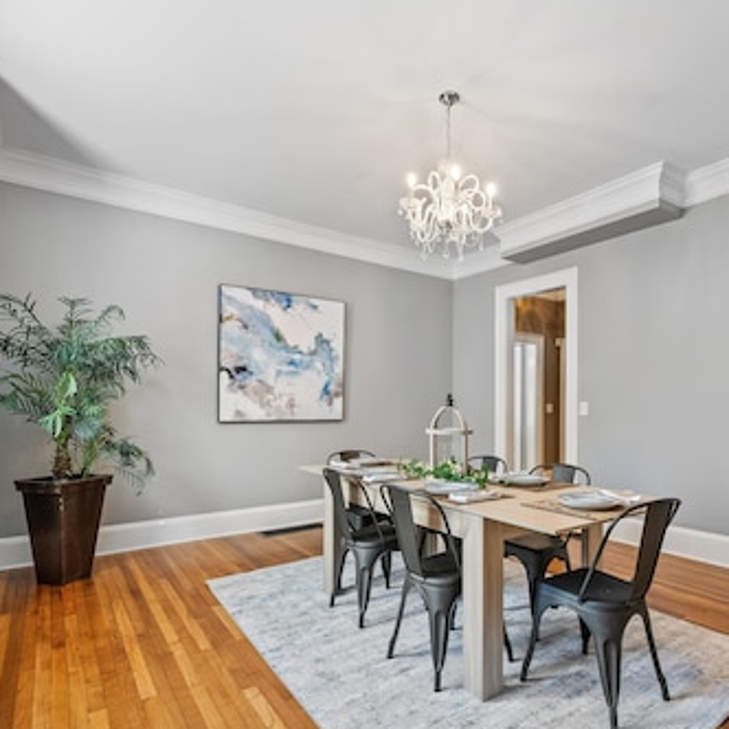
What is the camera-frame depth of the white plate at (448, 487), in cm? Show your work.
Edge pixels: (424, 486), (479, 488)
Real size parallel to the image plane ≈ 25.9 cm
Apparent size = √((479 − 424)² + (488 − 486)²) = 55 px
Focal length ≈ 520 px
Depth = focal length × real size ÷ apparent size = 520 × 25.9 ÷ 55 = 244.9 cm
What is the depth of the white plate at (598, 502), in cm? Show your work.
Edge pixels: (558, 499), (638, 499)
Real size parallel to the image plane ≈ 34.2 cm
Apparent size = 638 − 558 = 80 px
Depth = focal length × real size ÷ apparent size = 520 × 34.2 ÷ 80 = 222.3 cm
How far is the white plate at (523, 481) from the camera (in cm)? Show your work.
Edge pixels: (498, 479), (549, 481)
Real size parallel to the image plane ≈ 27.7 cm
Apparent size = √((549 − 498)² + (481 − 479)²) = 51 px
Depth = focal length × real size ÷ apparent size = 520 × 27.7 ÷ 51 = 282.4 cm
